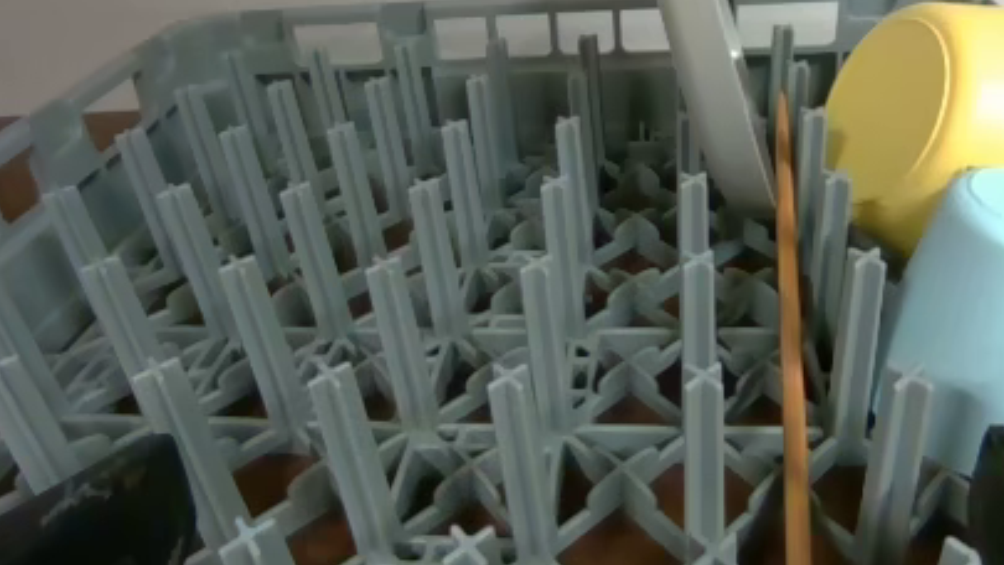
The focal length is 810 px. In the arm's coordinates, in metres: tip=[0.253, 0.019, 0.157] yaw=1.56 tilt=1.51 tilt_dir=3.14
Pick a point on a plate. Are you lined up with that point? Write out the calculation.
Plate: at (690, 16)
Spot straight below the gripper: below the picture
Offset right in the picture ≈ 0.036 m
Offset up in the picture ≈ 0.225 m
Picture right, in the arm's axes = (cos(yaw), sin(yaw)) = (cos(1.56), sin(1.56)) = (0.011, 1.000)
Picture up, in the arm's axes = (-sin(yaw), cos(yaw)) = (-1.000, 0.011)
Move = offset right · picture right + offset up · picture up = 0.036 · (0.011, 1.000) + 0.225 · (-1.000, 0.011) = (-0.225, 0.038) m
New position = tip + move = (0.253, 0.019) + (-0.225, 0.038) = (0.028, 0.057) m
Length of the move = √((-0.225)² + 0.038²) = 0.228 m
Lined up (within 0.02 m)? 0.228 ≥ 0.02, so no
